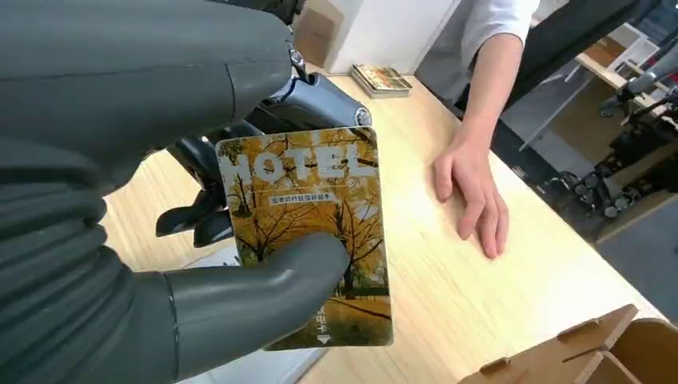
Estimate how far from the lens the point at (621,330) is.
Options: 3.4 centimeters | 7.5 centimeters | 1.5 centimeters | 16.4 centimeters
16.4 centimeters
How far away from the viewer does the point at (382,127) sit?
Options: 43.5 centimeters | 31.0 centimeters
43.5 centimeters
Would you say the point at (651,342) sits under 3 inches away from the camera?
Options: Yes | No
No
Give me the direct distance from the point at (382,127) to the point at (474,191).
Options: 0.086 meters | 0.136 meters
0.136 meters
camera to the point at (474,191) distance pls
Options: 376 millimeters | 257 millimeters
376 millimeters
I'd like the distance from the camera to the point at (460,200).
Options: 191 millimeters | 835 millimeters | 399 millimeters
399 millimeters
